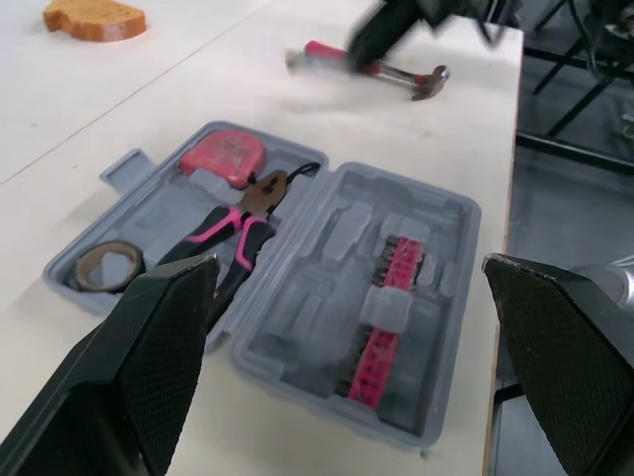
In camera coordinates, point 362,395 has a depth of 20.9 centimeters.
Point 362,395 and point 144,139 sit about 29.3 centimeters from each other.
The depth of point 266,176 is 31.8 centimeters.
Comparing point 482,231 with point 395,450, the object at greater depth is point 482,231.
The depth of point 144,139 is 35.6 centimeters.
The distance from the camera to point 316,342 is 23.2 centimeters.
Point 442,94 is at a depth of 46.5 centimeters.
